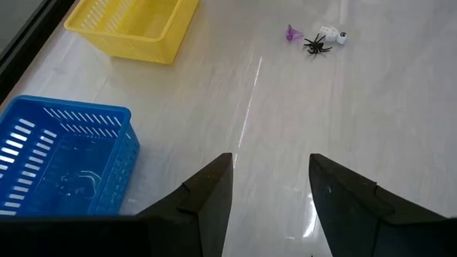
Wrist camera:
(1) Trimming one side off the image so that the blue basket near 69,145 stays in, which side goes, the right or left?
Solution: right
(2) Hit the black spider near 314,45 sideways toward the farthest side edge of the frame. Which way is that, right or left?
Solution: left
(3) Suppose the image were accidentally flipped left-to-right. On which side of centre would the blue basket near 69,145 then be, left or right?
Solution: right
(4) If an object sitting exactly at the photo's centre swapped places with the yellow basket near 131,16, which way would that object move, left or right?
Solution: left
